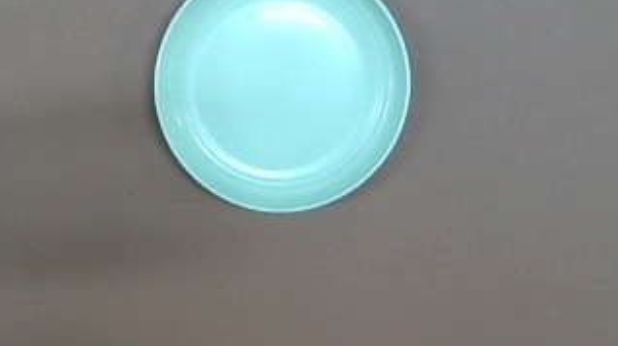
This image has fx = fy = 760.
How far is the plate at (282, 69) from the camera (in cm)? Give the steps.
Real size ≈ 19.6 cm
Edge pixels: (155, 85), (409, 85)
Apparent size = 409 - 155 = 254 px
Distance = focal length * real size / apparent size = 760 * 19.6 / 254 = 58.6 cm
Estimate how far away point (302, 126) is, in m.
0.602
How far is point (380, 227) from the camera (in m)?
0.635
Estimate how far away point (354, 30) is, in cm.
58.0
